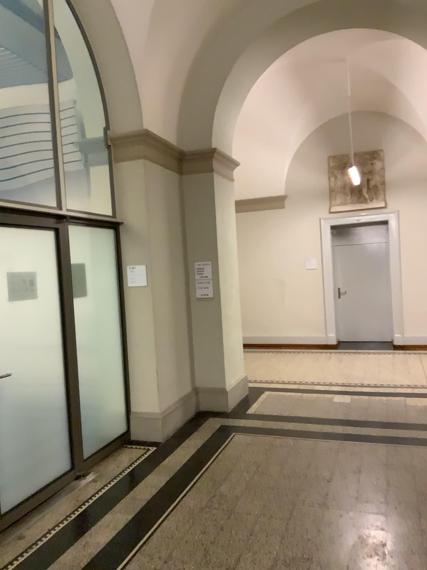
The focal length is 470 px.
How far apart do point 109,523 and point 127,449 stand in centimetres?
124

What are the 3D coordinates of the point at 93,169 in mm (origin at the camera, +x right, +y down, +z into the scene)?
(-1205, -1107, 4805)

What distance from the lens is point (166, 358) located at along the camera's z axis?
4.84 m

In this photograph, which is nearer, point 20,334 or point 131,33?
point 20,334

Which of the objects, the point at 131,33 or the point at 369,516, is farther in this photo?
the point at 131,33

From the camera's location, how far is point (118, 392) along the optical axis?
4.68 metres

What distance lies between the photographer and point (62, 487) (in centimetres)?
369

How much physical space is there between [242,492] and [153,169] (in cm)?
312

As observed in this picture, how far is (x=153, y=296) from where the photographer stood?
15.6 feet

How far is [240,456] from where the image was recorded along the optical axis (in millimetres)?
4121

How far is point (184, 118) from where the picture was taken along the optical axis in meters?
4.91

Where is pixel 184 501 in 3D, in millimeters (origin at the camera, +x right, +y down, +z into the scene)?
(-201, 1592, 3408)

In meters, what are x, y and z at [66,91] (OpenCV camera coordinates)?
(-1.45, -1.86, 4.72)

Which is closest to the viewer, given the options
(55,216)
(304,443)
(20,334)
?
(20,334)

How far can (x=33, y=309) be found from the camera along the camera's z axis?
3570mm

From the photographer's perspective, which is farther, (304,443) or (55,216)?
(304,443)

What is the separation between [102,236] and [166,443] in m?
2.06

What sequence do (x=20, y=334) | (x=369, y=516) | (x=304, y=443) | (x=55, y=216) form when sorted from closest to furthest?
(x=369, y=516) → (x=20, y=334) → (x=55, y=216) → (x=304, y=443)

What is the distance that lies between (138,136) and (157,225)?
2.94 ft

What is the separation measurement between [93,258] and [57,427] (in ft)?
4.87

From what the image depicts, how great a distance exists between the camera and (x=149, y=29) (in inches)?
173

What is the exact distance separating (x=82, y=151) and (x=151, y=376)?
2373 mm

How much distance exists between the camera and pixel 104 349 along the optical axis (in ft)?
14.7
